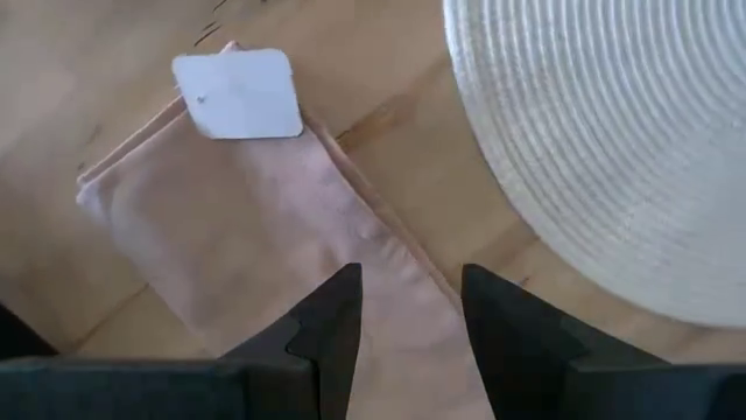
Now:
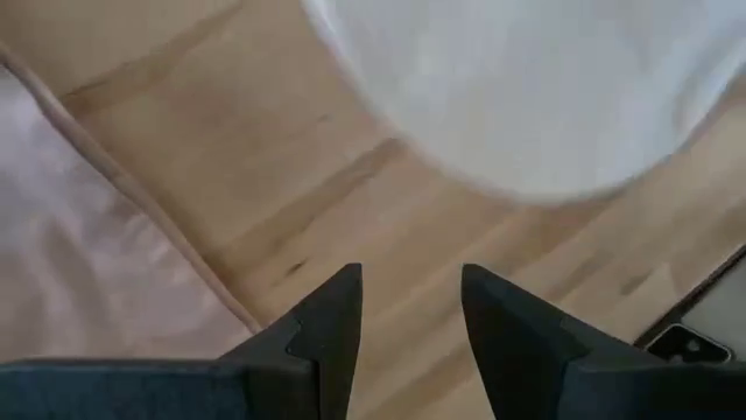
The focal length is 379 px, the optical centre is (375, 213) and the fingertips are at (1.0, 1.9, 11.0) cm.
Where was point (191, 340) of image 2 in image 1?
[432, 351]
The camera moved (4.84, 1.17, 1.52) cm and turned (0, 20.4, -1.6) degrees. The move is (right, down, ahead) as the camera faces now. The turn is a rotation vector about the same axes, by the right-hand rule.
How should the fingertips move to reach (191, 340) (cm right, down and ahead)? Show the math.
In image 1: (432, 351)
Lens distortion: small
Without the rotation = (432, 351) rotated by (0, -20.4, 1.6) degrees = (292, 352)
Parallax in x = 292 - 191 = 101 px
Pixels from centre = 292 - 375 = -83 px
Depth = (focal length × move right - pixels from centre × move ahead) / parallax = (379 × 4.84 - (-83) × 1.52) / 101 = (1834.36 - (-126.16)) / 101 = 1960.52 / 101 = 19.4 cm
Right of the camera = (x - centre x) × depth / focal length = (191 - 375) × 19.4 / 379 = -9.4 cm
Down from the camera = (y - centre y) × depth / focal length = (340 - 213) × 19.4 / 379 = 6.5 cm
Offset = (right, down, depth) - fingertips = (-9.4, 6.5, 19.4) - (1.0, 1.9, 11.0) = (-10.4, 4.6, 8.4) cm
If I closed now, would that point be between the fingertips? no
